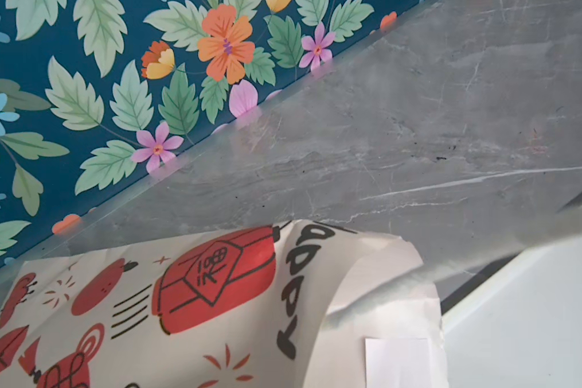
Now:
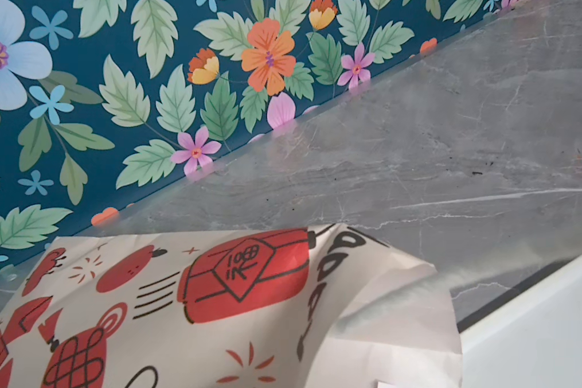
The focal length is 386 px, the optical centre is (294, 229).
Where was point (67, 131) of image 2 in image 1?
[15, 141]
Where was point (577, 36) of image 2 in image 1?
[531, 8]
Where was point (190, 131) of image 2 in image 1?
[149, 128]
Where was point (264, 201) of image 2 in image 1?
[233, 199]
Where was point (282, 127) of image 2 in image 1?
[245, 115]
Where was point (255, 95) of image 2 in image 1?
[215, 85]
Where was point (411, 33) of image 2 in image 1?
[371, 9]
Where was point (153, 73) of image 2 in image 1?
[104, 71]
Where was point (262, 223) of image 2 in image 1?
[233, 223]
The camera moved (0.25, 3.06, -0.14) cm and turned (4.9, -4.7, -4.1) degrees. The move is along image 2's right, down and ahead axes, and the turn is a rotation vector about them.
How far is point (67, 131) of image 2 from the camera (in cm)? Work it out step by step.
Same point in image 1: (15, 141)
Lens distortion: small, but non-square pixels can throw off triangulation
Depth by eye ≈ 39.4 cm
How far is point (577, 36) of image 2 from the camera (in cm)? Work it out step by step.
Same point in image 1: (531, 8)
Lens distortion: small, but non-square pixels can throw off triangulation
Depth by eye ≈ 50.5 cm
